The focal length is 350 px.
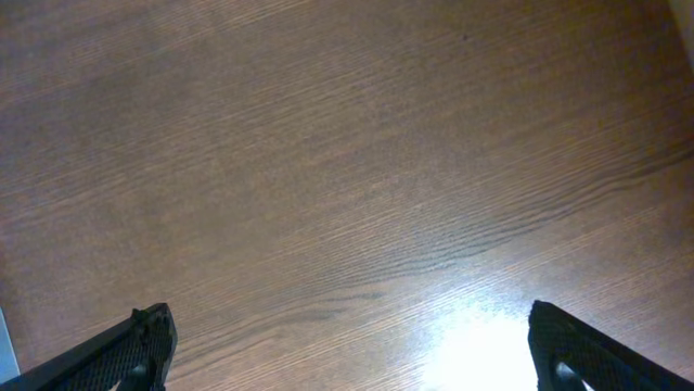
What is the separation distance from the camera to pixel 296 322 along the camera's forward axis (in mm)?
317

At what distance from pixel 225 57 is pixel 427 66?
0.187 metres

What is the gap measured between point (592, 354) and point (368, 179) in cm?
26.1

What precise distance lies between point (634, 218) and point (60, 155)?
21.21 inches

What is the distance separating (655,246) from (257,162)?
393 mm

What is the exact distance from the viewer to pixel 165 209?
311 mm

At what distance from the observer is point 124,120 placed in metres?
0.311

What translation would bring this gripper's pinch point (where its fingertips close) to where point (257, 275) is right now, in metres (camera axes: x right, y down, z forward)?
(-0.077, 0.038, 0.220)

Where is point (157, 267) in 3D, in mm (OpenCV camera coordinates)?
(-165, 65, 309)

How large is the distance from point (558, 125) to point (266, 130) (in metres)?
0.279

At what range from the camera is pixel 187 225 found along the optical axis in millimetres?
312

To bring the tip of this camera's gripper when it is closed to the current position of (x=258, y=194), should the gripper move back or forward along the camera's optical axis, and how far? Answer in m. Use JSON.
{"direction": "forward", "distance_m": 0.222}

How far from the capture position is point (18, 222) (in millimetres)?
302

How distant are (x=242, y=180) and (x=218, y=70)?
0.337 ft

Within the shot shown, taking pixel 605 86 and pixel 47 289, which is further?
pixel 605 86

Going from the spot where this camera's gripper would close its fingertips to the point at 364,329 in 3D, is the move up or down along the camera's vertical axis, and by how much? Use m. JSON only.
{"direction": "down", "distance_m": 0.089}

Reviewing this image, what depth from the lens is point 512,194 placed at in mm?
333

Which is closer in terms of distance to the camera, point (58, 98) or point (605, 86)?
point (58, 98)

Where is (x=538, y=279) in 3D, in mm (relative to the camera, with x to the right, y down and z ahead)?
(185, 81, 333)

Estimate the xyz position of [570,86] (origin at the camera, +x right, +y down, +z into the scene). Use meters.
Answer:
(0.222, -0.105, 0.340)

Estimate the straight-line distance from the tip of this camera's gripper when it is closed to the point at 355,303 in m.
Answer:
0.235

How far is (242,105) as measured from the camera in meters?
0.318

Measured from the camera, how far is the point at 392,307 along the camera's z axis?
0.323 m

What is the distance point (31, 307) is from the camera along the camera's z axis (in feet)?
0.988

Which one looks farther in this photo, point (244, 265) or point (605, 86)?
point (605, 86)
